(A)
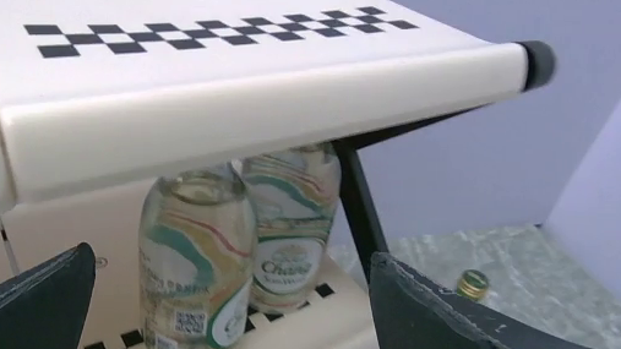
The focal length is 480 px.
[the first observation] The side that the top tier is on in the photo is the left.
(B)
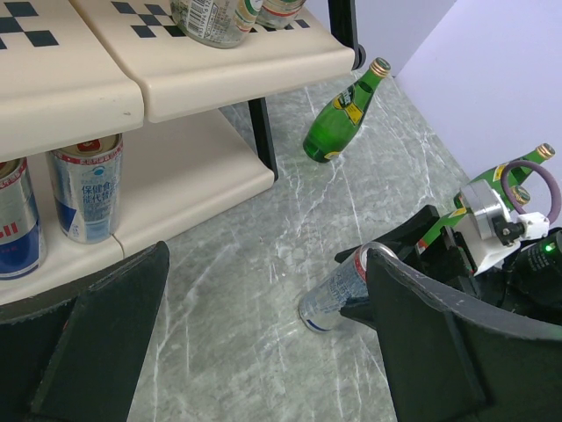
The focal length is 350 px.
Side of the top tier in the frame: left.
